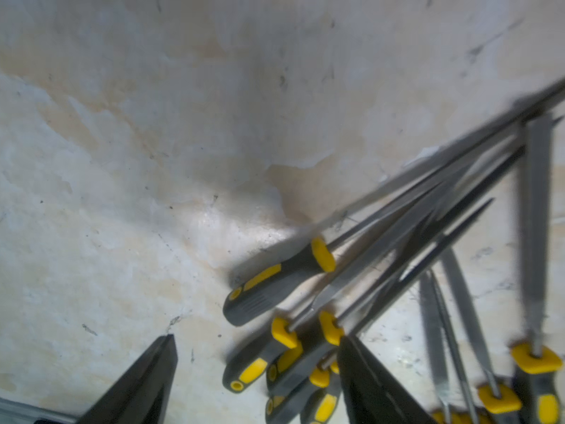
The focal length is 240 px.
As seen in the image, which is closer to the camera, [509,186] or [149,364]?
[149,364]

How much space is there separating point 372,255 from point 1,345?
282mm

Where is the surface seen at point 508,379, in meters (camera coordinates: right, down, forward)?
(0.131, 0.091, 0.150)

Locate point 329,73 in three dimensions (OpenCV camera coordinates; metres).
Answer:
(0.017, -0.048, 0.091)

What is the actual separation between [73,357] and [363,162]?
9.44 inches

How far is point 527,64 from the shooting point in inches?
3.49

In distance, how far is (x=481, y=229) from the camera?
0.113 metres

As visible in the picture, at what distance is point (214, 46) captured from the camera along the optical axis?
0.088 metres

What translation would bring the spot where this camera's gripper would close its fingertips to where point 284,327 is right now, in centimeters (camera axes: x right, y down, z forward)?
(0.9, 1.1, 4.2)

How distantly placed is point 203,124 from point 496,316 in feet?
0.559

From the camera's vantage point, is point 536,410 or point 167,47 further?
point 536,410

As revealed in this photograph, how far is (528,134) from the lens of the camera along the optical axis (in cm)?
9.5

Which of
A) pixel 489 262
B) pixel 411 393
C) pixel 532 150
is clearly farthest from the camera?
pixel 489 262

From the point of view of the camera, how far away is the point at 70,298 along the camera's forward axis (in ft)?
0.472

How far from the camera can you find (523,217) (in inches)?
4.34

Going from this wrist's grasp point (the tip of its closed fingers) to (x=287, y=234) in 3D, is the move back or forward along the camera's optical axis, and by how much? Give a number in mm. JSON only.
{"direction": "forward", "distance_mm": 24}

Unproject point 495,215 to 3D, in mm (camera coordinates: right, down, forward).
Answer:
(91, 1, 111)

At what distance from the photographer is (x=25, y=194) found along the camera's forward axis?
4.55 inches

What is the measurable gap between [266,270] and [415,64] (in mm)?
100

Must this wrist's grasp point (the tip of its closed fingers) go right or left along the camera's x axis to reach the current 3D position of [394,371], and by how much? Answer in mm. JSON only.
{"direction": "right", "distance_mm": 43}

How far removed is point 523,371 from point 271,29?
0.201 meters

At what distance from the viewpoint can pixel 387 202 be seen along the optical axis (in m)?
0.110

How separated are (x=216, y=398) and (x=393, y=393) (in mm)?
158

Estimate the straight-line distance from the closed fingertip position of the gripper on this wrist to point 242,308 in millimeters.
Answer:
26

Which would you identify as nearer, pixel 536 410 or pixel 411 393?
pixel 411 393

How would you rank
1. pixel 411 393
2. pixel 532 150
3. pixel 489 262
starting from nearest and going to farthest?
pixel 411 393 < pixel 532 150 < pixel 489 262

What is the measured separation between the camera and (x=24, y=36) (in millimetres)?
88
